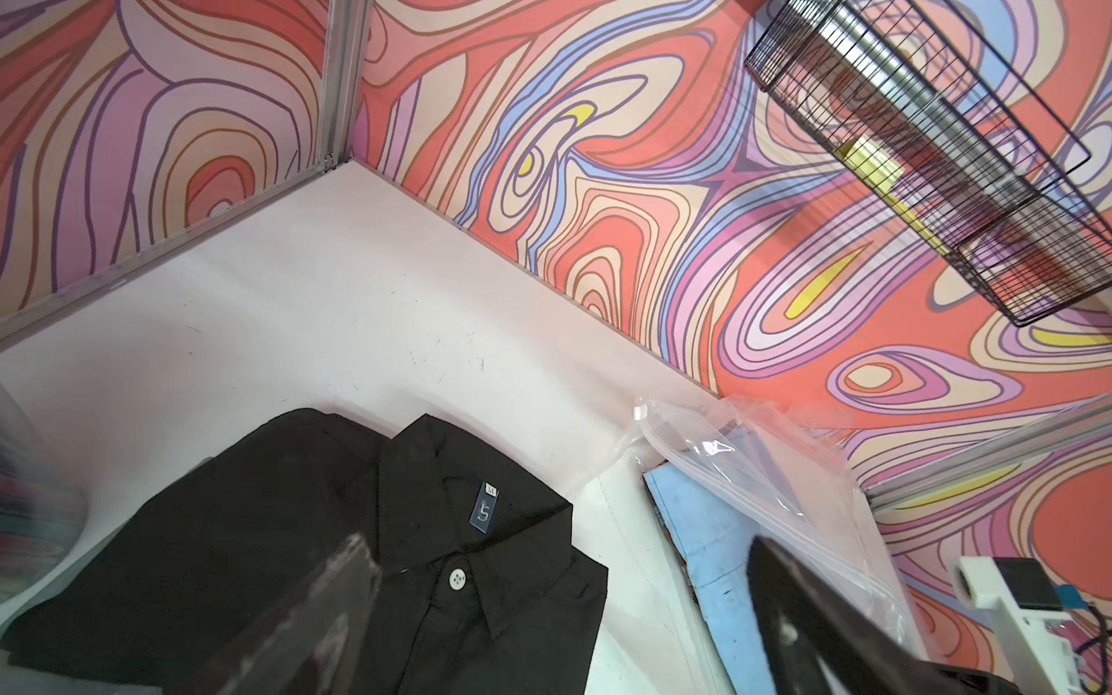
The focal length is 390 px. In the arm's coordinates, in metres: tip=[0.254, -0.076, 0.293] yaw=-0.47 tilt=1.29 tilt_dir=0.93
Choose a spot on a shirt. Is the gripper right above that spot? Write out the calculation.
Shirt: at (488, 606)
Spot straight below the gripper: (368, 669)
Offset right in the picture ≈ 0.063 m
Offset up in the picture ≈ 0.033 m
Picture right, in the arm's axes = (cos(yaw), sin(yaw)) = (cos(-0.47), sin(-0.47)) = (0.892, -0.453)
Picture up, in the arm's axes = (-sin(yaw), cos(yaw)) = (0.453, 0.892)
Move = offset right * picture right + offset up * picture up = 0.063 * (0.892, -0.453) + 0.033 * (0.453, 0.892) = (0.071, 0.001) m
New position = tip + move = (0.254, -0.076) + (0.071, 0.001) = (0.325, -0.075) m
Length of the move = sqrt(0.071^2 + 0.001^2) = 0.071 m
Lined up (within 0.02 m)? 0.071 >= 0.02, so no
